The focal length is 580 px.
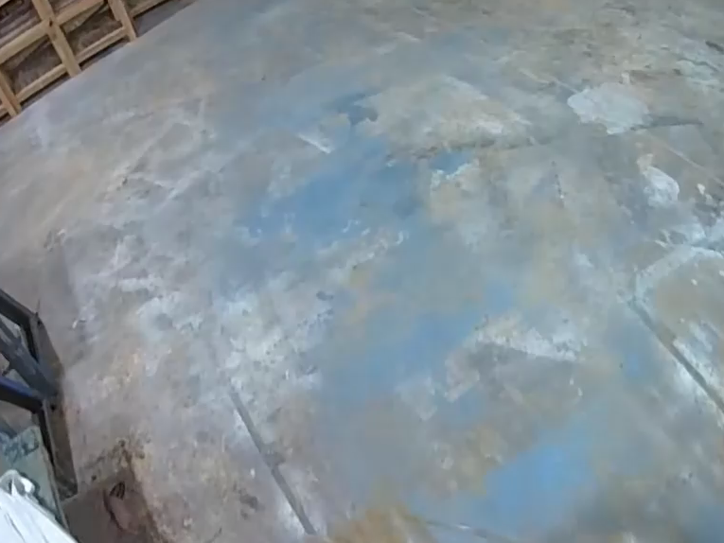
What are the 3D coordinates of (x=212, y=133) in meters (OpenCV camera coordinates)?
(-0.699, -0.644, 2.612)

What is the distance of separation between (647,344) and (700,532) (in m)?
0.620

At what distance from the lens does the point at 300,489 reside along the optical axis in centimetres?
153.0

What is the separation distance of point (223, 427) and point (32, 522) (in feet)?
2.290

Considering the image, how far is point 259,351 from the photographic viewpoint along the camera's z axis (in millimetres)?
1840

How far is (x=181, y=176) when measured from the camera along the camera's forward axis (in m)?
2.446

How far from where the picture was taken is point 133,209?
2.368 m

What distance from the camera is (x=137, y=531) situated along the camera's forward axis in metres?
1.497

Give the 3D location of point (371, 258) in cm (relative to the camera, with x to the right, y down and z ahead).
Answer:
(3.5, -4.4, 203.5)

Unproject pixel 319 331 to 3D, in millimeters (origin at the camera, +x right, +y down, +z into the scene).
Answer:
(-137, 195, 1882)

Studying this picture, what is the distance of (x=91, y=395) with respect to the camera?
1.839 m

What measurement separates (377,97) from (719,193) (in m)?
1.529

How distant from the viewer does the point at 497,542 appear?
1334 mm

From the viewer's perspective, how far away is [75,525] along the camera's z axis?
4.986 feet

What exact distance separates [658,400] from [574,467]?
0.334 meters

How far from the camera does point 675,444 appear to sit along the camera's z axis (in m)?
1.415
